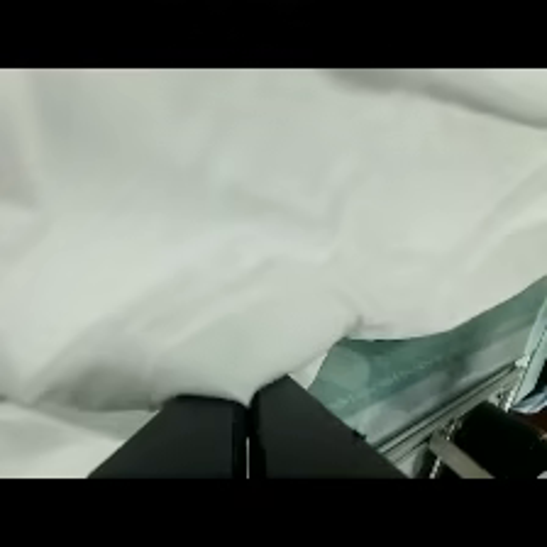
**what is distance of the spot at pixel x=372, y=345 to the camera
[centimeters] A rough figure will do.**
It's about 44 cm away.

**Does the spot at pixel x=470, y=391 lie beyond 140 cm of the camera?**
no

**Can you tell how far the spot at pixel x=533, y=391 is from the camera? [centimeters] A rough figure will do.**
Estimated at 97 cm.

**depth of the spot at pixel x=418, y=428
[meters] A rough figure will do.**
Approximately 0.59 m.

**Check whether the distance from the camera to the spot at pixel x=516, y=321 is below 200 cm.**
yes

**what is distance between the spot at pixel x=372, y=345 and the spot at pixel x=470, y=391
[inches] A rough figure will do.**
It's about 12 in.

